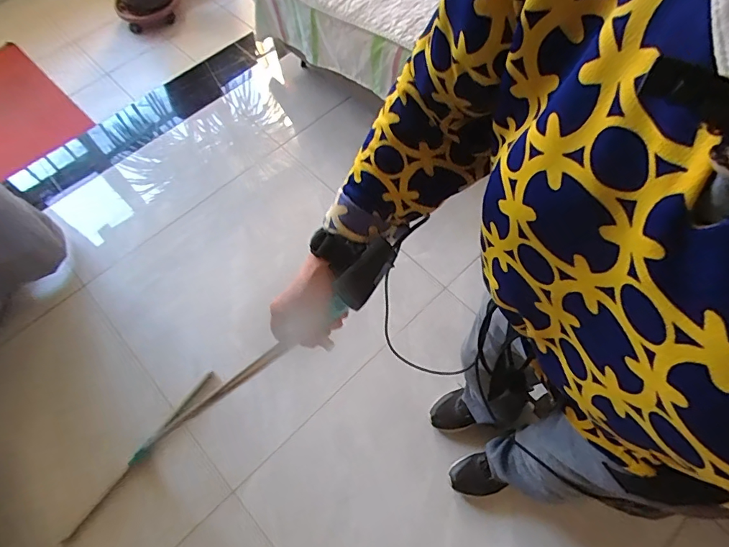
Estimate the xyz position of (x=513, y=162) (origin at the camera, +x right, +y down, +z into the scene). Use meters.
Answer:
(0.087, -0.065, 0.255)

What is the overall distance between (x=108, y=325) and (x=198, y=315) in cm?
28.4

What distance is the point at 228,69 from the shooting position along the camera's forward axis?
6.607 ft

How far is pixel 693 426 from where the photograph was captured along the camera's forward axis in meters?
0.199

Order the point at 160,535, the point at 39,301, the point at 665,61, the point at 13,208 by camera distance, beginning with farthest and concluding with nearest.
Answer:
the point at 39,301
the point at 13,208
the point at 160,535
the point at 665,61

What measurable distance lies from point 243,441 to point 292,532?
26.1 centimetres

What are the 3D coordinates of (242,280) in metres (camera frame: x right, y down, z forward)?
(-0.407, 0.023, 1.457)

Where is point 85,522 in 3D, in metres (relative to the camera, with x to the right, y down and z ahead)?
(-0.708, 0.630, 1.105)

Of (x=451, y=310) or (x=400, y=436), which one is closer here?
(x=400, y=436)

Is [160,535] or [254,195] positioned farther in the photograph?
[254,195]

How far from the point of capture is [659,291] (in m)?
0.185

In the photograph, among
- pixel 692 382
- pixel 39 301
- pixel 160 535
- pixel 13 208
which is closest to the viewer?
pixel 692 382

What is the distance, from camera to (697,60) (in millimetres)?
143

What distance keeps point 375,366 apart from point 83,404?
851 millimetres

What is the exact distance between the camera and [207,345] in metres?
1.300

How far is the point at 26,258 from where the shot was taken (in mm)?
1305

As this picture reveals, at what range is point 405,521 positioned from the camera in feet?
3.633

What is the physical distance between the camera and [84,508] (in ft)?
3.681

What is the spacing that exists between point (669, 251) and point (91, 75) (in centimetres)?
253.4

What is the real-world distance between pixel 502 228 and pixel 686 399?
13.3cm

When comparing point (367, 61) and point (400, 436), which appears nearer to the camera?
point (400, 436)

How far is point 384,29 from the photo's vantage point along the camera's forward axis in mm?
1253

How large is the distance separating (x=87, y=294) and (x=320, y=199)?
32.29 inches
